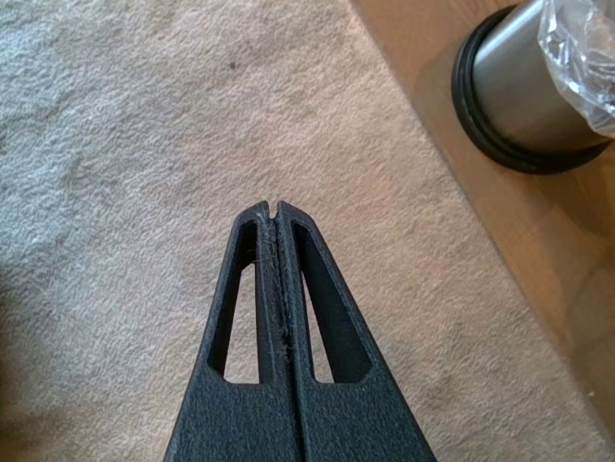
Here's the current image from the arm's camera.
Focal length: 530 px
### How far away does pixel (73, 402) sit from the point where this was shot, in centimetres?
60.6 cm

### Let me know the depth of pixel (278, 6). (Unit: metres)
0.724 m

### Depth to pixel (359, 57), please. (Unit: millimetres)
735 mm

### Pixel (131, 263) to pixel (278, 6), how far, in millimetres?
395 mm

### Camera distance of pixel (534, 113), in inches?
26.3 in

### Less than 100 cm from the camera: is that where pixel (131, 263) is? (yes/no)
Yes

